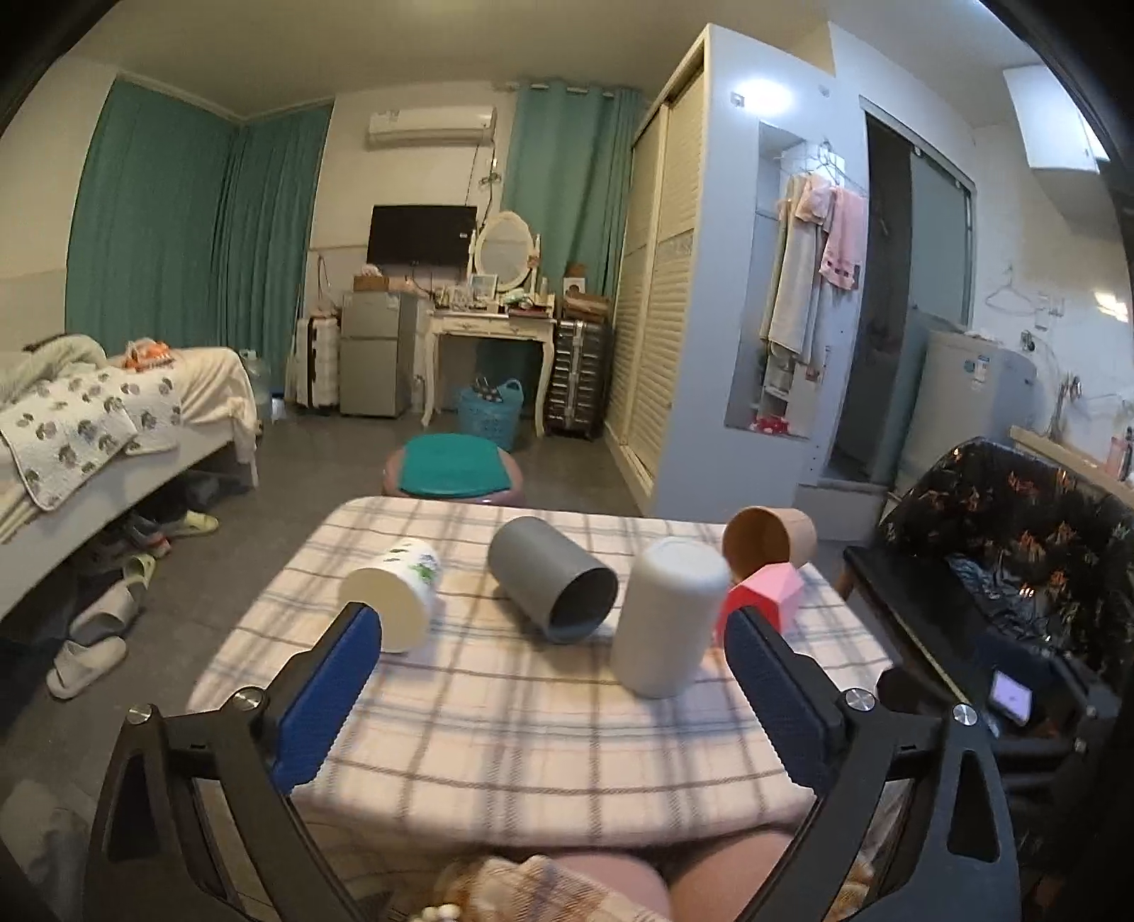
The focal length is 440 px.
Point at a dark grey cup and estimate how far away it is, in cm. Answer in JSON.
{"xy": [553, 579], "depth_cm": 31.3}
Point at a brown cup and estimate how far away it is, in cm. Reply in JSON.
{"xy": [770, 536], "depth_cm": 46.6}
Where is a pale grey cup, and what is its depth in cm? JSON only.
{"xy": [670, 614], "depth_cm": 25.8}
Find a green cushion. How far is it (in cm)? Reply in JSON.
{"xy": [454, 472], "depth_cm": 74.6}
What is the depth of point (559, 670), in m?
0.304
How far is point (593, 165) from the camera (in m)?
2.334
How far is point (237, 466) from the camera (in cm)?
148.9
